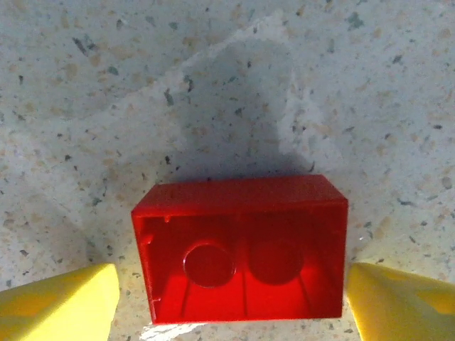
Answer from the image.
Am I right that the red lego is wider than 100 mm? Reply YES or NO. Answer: NO
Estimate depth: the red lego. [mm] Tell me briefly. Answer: The red lego sits 68 mm from the camera.
